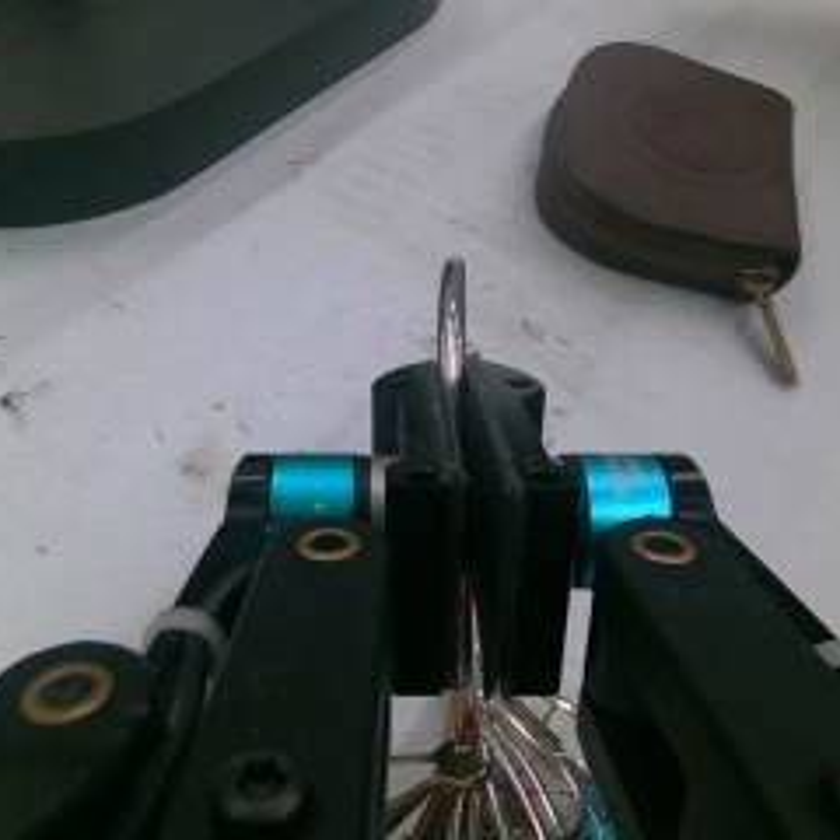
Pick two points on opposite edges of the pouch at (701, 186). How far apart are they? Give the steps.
True size ≈ 9.2 cm
Edges: (560, 99), (798, 246)
Size in the image = √((798 - 560)² + (246 - 99)²) = 280 px
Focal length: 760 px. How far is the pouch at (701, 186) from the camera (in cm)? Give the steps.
Depth = focal length · true size / size in the image = 760 · 9.2 / 280 = 25.0 cm
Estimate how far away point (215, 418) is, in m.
0.196
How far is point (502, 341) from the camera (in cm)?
22.5
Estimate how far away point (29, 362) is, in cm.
19.9
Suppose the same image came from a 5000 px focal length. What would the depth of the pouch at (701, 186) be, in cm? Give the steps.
Depth = focal length · true size / size in the image = 5000 · 9.2 / 280 = 164.3 cm
